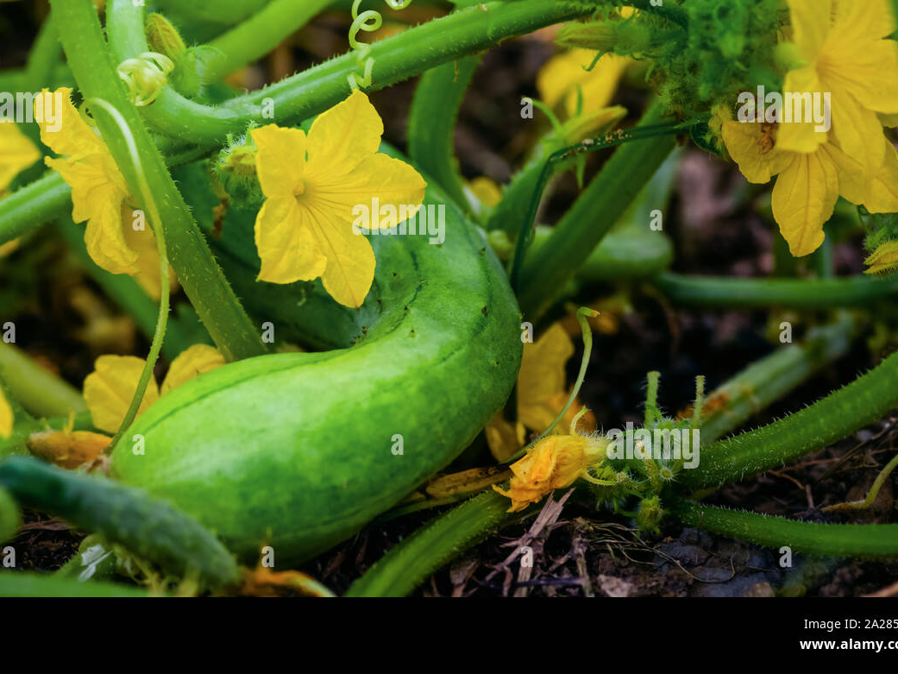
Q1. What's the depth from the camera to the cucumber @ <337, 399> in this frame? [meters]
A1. 0.357 meters.

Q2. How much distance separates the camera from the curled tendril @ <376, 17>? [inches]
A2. 15.8 inches.

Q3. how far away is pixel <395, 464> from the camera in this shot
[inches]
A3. 14.1 inches.

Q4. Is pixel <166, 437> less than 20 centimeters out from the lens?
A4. No.

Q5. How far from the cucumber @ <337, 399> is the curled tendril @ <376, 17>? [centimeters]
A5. 10.8 centimeters.

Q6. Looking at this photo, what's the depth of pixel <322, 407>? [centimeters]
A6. 35.5 centimeters.

